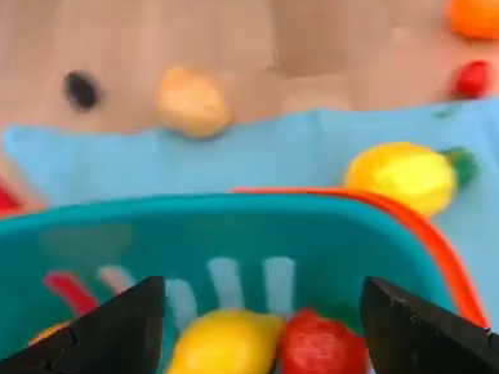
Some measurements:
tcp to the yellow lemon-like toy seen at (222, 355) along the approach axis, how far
Looks like 62 mm.
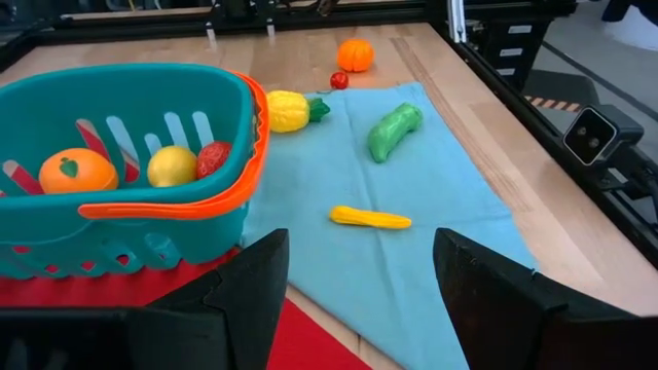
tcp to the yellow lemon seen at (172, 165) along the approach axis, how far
Looks like 179 mm.
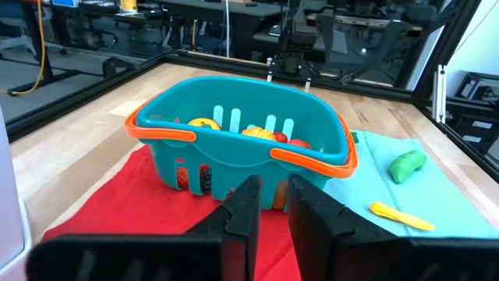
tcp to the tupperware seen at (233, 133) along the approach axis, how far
Looks like 119 mm.
